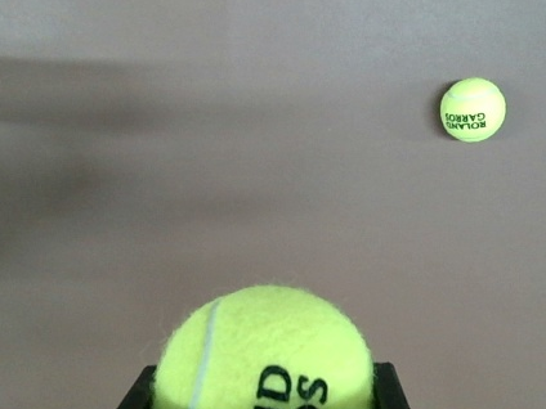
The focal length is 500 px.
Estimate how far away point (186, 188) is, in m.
0.616
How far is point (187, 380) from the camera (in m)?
0.130
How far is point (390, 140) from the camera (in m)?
0.591
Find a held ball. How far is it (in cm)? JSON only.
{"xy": [265, 398], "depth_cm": 12.5}
